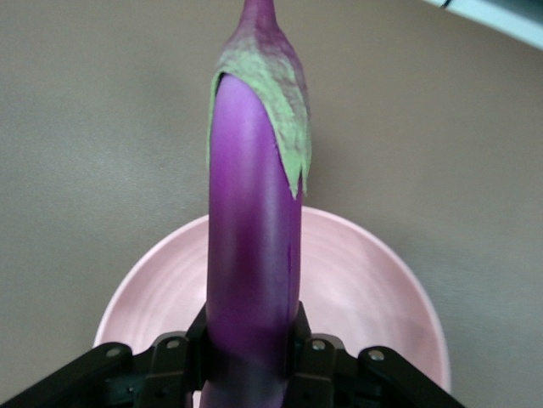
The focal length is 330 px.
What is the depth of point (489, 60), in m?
0.226
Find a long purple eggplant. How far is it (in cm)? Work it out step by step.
Position in the image: (259, 129)
Edge pixels: (209, 203), (300, 206)
Size in the image = √((300 − 209)² + (206 − 203)²) = 91 px
True size ≈ 3.1 cm
Distance = focal length × true size / size in the image = 330 × 3.1 / 91 = 11.2 cm
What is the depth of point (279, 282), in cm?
11.4
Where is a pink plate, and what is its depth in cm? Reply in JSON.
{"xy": [362, 297], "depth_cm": 20.8}
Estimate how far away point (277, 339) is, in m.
0.116
